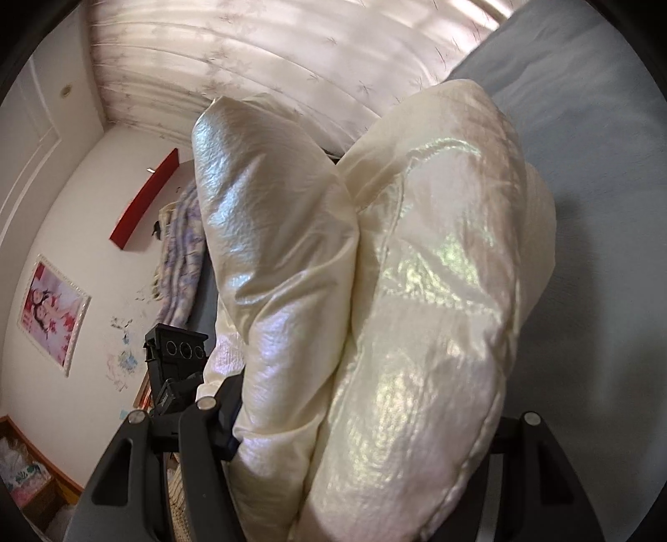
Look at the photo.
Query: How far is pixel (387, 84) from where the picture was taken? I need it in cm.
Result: About 74.4 cm.
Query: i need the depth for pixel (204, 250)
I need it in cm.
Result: About 69.4 cm.
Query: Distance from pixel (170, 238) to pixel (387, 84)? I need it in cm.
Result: About 95.9 cm.
